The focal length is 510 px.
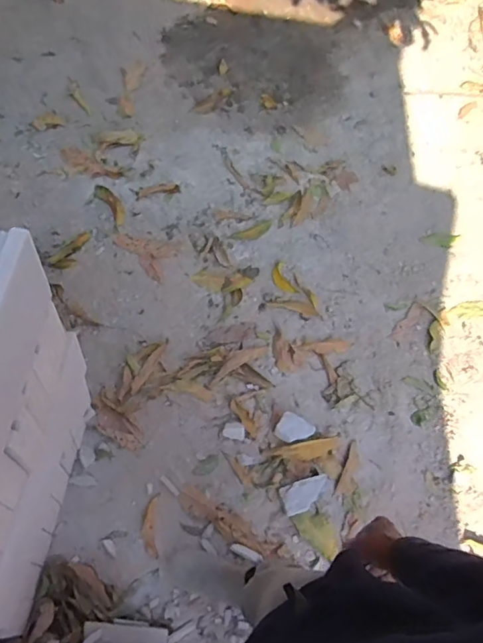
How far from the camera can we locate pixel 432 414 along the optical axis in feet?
5.292

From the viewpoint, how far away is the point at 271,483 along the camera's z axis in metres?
1.414

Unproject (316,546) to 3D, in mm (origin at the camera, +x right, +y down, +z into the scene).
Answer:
(201, 602, 1353)

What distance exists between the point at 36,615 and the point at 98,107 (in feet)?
6.354

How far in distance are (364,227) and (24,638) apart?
1694 mm

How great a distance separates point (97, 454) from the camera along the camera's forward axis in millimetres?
1400

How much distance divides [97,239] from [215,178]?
22.07 inches

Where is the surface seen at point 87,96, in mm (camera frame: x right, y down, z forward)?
(-681, -995, 2238)

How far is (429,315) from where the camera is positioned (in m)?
1.807

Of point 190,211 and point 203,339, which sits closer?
point 203,339

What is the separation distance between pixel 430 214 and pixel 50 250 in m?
1.455

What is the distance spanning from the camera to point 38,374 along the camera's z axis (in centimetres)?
93.7

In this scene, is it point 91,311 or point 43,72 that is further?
point 43,72

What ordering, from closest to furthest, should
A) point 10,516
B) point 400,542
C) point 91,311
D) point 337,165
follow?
point 400,542 < point 10,516 < point 91,311 < point 337,165

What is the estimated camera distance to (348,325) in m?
1.740

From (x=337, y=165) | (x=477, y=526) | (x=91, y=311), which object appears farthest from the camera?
(x=337, y=165)

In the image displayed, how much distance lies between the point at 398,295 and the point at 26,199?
55.88 inches

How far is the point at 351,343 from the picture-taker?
170.9 cm

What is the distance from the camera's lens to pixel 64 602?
116.8 centimetres

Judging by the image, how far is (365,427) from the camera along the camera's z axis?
1.555 metres

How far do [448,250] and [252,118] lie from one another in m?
1.040

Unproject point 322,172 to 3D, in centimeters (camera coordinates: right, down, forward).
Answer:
(34.9, -63.9, 217.4)

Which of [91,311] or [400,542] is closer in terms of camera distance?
[400,542]
